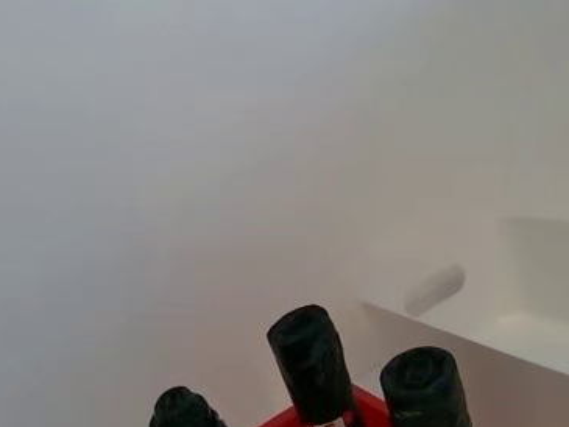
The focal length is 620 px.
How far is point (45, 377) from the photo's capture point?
47.6 cm

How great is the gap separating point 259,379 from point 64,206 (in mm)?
237

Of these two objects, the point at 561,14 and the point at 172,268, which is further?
the point at 561,14

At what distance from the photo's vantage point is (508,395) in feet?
1.309

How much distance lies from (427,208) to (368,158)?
0.306ft

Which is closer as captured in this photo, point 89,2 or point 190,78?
point 89,2

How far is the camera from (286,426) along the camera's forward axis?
0.464m

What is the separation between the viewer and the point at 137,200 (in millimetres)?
498

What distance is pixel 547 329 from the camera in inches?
23.22

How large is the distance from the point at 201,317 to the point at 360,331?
0.174 m

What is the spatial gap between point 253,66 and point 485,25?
271mm

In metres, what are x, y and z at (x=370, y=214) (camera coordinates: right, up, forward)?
(0.085, -0.001, 0.608)

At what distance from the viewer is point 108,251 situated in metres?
0.491

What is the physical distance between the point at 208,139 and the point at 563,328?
380 mm

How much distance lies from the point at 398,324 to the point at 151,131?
25.0 cm

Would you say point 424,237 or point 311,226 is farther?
point 424,237

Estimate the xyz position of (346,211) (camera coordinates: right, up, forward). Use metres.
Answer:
(0.060, 0.002, 0.595)

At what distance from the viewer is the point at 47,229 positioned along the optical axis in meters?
0.468

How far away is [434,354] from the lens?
0.324 metres

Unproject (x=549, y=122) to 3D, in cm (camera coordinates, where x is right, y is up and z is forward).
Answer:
(30.5, 10.5, 71.0)

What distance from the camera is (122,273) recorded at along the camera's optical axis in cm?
49.8

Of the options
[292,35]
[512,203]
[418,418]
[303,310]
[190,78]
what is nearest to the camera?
[418,418]

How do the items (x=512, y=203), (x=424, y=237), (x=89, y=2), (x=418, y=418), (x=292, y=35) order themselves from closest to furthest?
(x=418, y=418), (x=89, y=2), (x=292, y=35), (x=424, y=237), (x=512, y=203)
